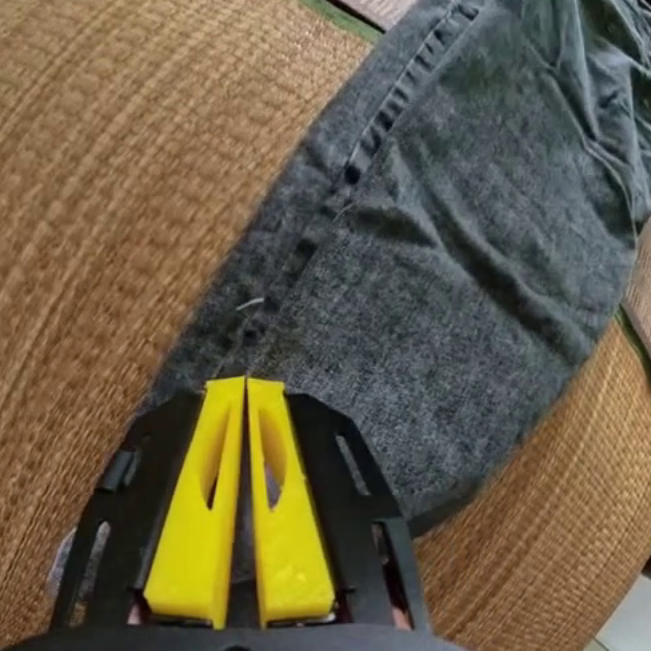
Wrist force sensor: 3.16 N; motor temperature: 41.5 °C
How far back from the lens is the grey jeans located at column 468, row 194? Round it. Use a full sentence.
Measured from the camera, the grey jeans located at column 468, row 194 is 34 centimetres away.
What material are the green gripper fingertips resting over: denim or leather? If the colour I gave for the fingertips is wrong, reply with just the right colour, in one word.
Yellow
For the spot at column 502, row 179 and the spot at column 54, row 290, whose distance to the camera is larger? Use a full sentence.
Ranking the spot at column 502, row 179 and the spot at column 54, row 290 by depth, the farther comes out as the spot at column 502, row 179.
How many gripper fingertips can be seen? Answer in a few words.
Two fingertips
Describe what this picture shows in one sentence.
A gripper with a pair of bright fingertips is held over a dark denim garment lying on a woven straw-coloured mat.
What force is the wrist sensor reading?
The wrist force sensor reads 3.16 N.
